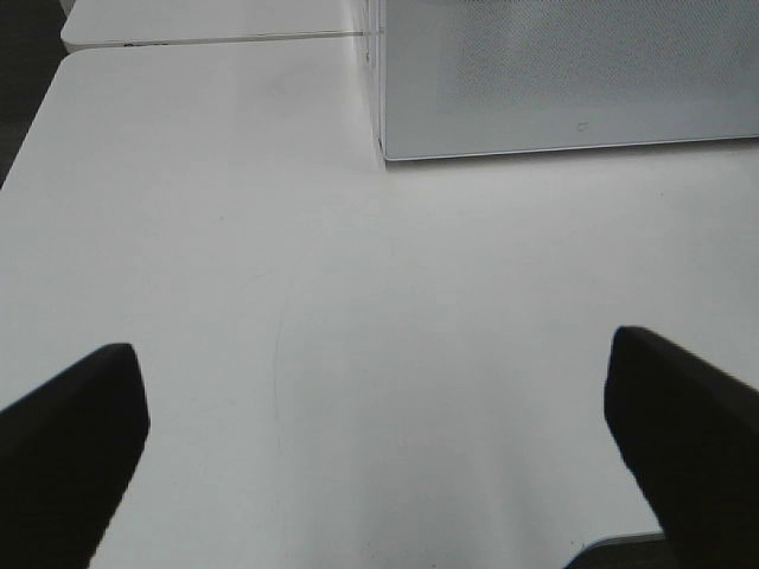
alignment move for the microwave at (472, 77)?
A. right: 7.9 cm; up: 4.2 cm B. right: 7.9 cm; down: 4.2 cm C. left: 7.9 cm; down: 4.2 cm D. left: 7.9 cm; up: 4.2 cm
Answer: A
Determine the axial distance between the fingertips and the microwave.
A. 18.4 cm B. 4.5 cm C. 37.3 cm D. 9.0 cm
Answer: C
